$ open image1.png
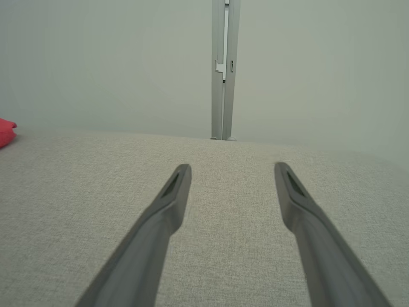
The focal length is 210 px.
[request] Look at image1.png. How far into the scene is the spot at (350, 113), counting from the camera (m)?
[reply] 0.650 m
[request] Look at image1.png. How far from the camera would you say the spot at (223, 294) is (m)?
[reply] 0.187 m
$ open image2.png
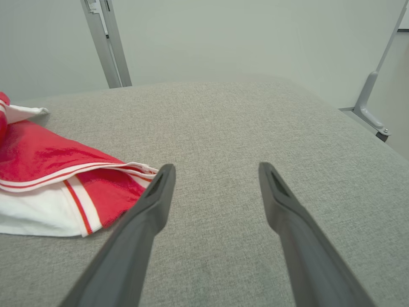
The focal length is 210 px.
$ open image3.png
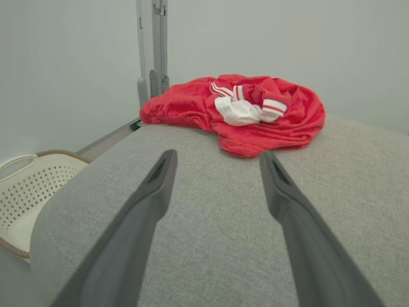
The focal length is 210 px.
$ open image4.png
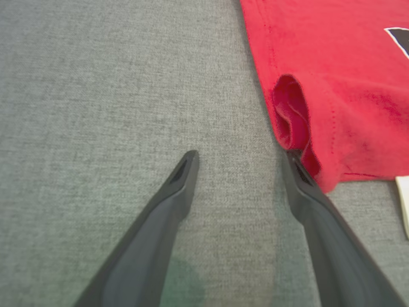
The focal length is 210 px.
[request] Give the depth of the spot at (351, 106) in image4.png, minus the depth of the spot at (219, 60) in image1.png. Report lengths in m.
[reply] -0.563 m
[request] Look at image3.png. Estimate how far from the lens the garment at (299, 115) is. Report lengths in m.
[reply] 0.317 m
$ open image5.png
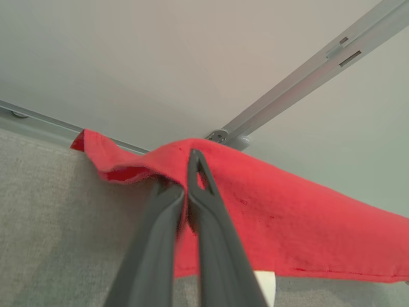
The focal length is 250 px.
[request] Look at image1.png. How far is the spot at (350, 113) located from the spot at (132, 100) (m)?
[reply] 0.754 m
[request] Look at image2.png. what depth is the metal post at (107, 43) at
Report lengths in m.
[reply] 0.626 m
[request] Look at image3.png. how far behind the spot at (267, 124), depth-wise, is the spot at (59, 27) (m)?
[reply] 0.204 m
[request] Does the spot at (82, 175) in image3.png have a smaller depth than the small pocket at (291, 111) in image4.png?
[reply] no
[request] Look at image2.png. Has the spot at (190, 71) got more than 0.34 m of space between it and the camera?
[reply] yes
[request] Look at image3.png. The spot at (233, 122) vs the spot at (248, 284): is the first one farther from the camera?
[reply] yes
